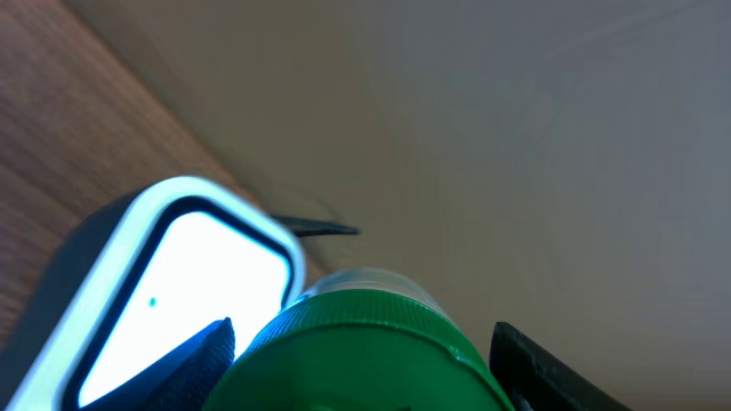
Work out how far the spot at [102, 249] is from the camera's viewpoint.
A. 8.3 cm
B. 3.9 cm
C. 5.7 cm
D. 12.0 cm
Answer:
D
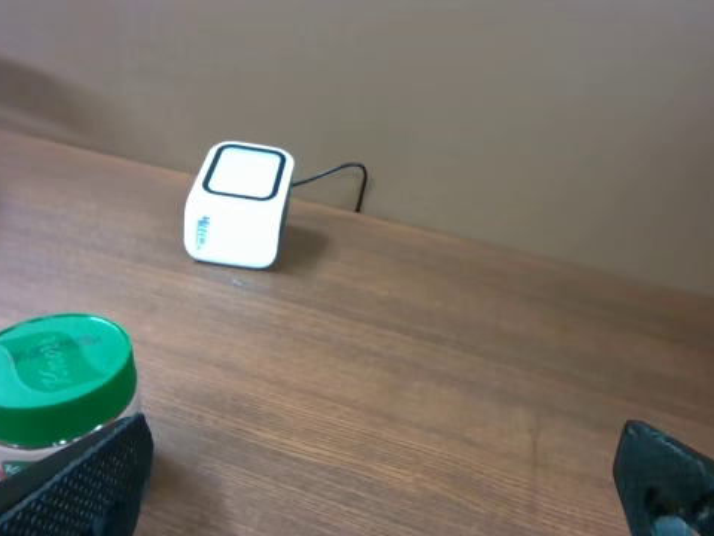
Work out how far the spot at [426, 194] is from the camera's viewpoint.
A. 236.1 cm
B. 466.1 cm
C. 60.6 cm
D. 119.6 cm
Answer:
C
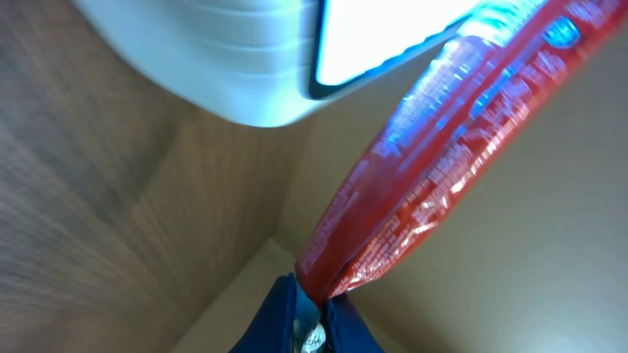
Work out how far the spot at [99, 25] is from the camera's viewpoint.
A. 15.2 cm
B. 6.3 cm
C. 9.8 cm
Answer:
C
